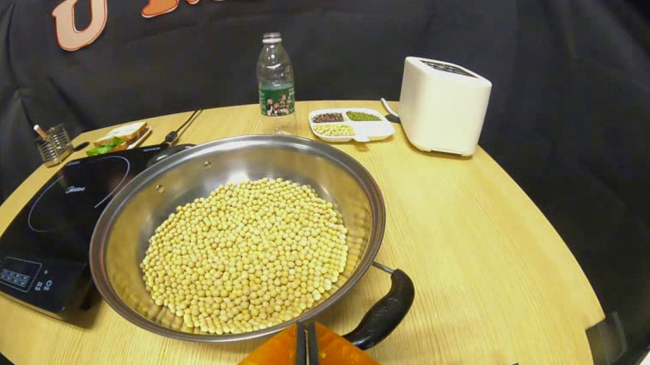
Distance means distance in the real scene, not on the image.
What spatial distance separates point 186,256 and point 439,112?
0.411m

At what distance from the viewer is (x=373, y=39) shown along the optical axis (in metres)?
0.666

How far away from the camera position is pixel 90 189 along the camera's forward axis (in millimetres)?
278

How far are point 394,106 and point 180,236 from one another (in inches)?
24.10

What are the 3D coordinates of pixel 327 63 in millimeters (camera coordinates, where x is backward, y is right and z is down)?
(-703, 12, -376)

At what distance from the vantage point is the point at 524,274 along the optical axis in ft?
0.760

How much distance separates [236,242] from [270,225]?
40 mm

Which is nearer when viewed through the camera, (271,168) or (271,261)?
(271,261)

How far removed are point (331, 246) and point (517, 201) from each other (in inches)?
11.96

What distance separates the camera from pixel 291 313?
191mm

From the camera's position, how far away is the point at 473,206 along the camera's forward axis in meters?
0.333

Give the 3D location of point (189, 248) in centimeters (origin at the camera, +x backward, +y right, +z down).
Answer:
(-24.2, -13.4, 7.3)

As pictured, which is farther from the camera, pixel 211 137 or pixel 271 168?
pixel 211 137

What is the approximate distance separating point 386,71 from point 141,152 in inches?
26.22

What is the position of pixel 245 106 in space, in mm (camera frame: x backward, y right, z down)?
(-700, -210, -240)

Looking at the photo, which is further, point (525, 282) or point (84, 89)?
point (84, 89)

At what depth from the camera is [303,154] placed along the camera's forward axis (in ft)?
1.043

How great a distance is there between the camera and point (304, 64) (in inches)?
27.55

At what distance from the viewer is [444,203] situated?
0.340 meters

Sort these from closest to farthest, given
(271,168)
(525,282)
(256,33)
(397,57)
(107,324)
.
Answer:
1. (107,324)
2. (525,282)
3. (271,168)
4. (256,33)
5. (397,57)

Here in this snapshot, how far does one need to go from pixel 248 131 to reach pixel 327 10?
1.456 feet

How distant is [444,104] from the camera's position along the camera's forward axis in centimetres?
38.5

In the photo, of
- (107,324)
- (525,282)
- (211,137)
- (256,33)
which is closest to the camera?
(107,324)
